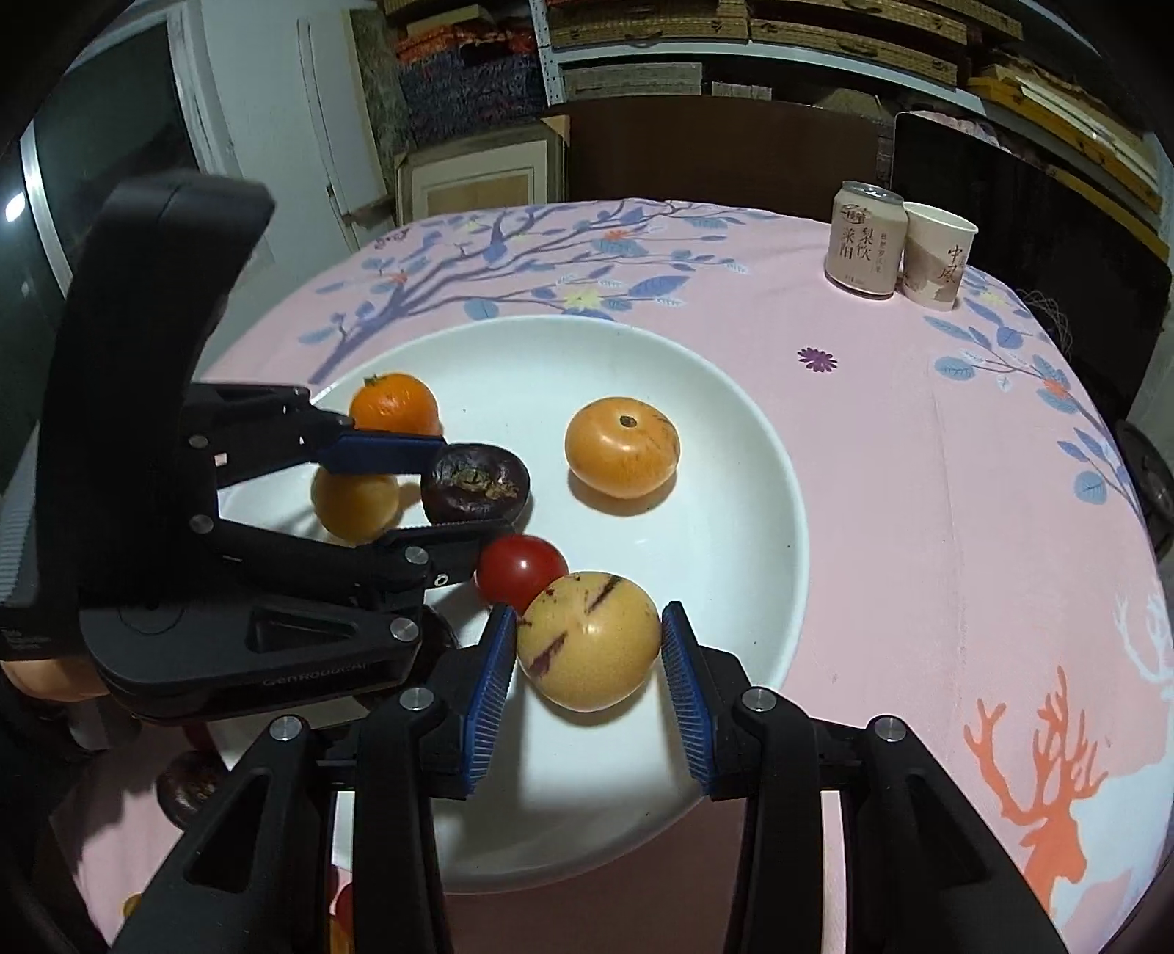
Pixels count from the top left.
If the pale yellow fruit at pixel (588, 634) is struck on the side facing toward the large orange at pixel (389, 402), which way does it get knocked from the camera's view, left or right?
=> right
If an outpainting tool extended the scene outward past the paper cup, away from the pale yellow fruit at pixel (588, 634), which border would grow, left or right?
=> right
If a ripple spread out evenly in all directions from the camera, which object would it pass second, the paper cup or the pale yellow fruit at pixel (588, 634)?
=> the paper cup
